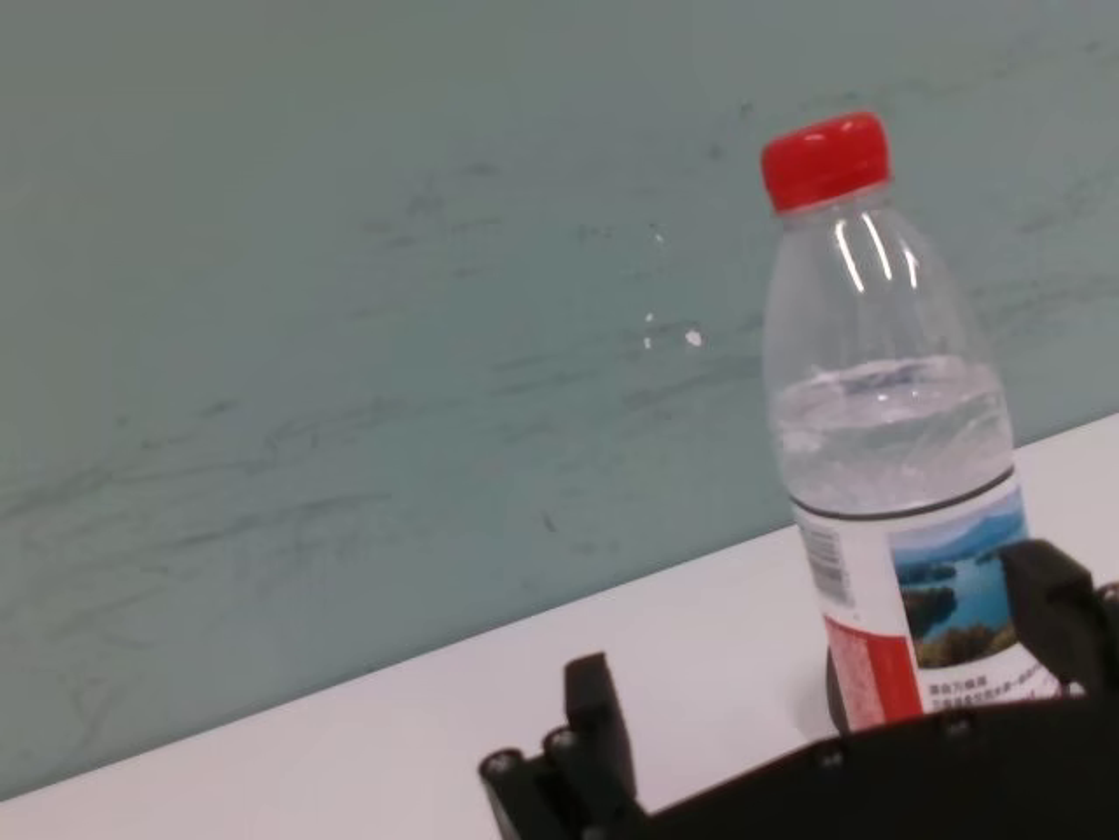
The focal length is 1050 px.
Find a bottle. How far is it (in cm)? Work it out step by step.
Location: (887, 406)
Edges: (775, 443), (1002, 392)
Size in pixels = sqrt((1002 - 775)**2 + (443 - 392)**2) = 233 px
Actual size ~ 6.2 cm
Distance = focal length * actual size / size in pixels = 1050 * 6.2 / 233 = 27.9 cm
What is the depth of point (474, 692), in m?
0.523
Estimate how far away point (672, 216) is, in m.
0.563
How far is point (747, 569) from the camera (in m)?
0.572
